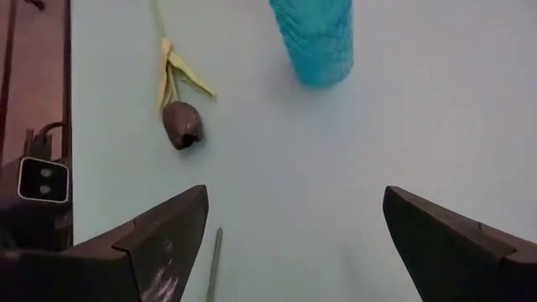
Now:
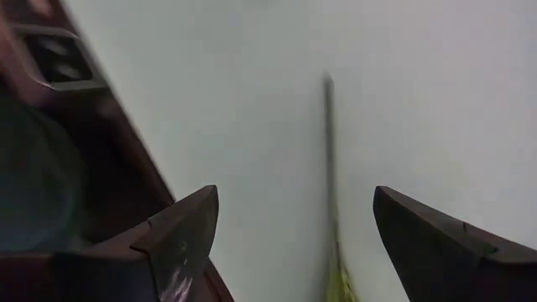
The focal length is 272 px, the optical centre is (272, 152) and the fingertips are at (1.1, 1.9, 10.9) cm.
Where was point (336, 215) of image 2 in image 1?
out of view
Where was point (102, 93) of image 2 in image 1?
[64, 211]
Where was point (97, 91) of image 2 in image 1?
[60, 207]
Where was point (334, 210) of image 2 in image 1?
out of view
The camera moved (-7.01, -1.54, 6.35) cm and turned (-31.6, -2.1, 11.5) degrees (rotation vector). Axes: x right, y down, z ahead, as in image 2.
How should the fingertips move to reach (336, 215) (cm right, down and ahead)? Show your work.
Match in image 1: out of view, so can't triangulate
Estimated depth ≈ 18.5 cm
Right of the camera = (x - centre x) · depth / focal length = (336 - 272) · 18.5 / 272 = 4.4 cm
Down from the camera = (y - centre y) · depth / focal length = (215 - 152) · 18.5 / 272 = 4.3 cm
From the fingertips = (right, down, depth) - fingertips = (4.4, 4.3, 18.5) - (1.1, 1.9, 10.9) = (3.3, 2.4, 7.6) cm
Between the fingers? no
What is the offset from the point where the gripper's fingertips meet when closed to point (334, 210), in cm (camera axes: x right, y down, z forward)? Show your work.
Match in image 1: out of view, so can't triangulate
Estimated depth ≈ 18.5 cm
Right of the camera = (x - centre x) · depth / focal length = (334 - 272) · 18.5 / 272 = 4.2 cm
Down from the camera = (y - centre y) · depth / focal length = (210 - 152) · 18.5 / 272 = 3.9 cm
From the fingertips = (right, down, depth) - fingertips = (4.2, 3.9, 18.5) - (1.1, 1.9, 10.9) = (3.1, 2.0, 7.6) cm
Between the fingers? no
